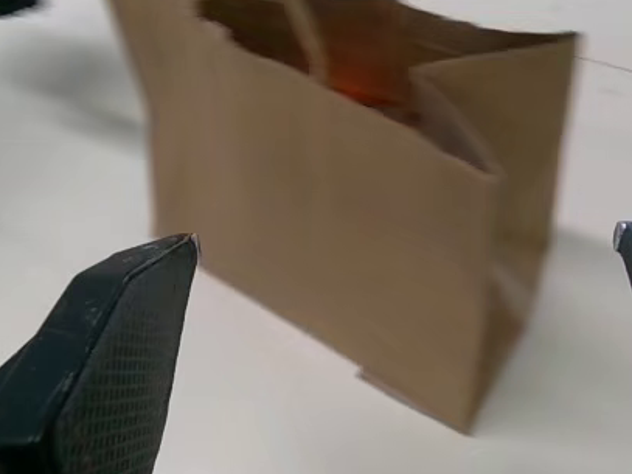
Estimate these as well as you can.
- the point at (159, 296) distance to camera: 3.4 inches
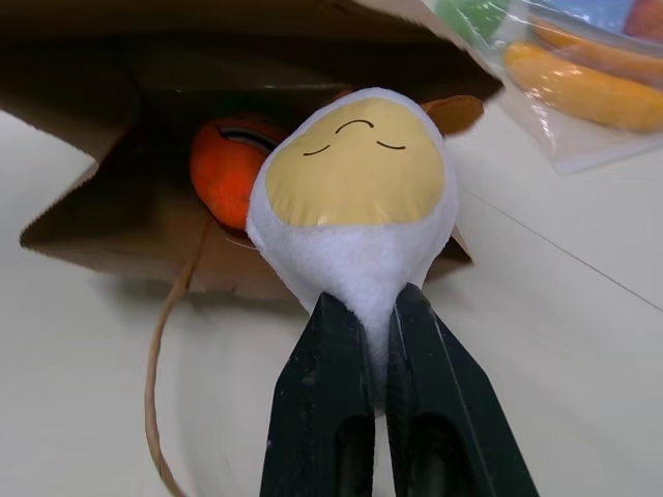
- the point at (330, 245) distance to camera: 3.4 inches
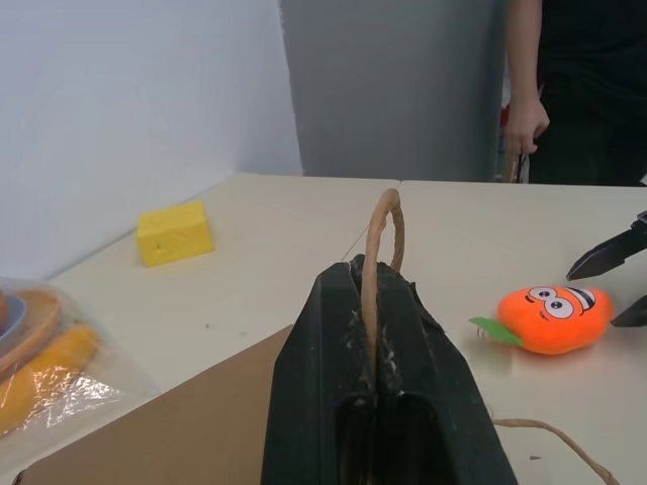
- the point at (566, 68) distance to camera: 33.5 inches
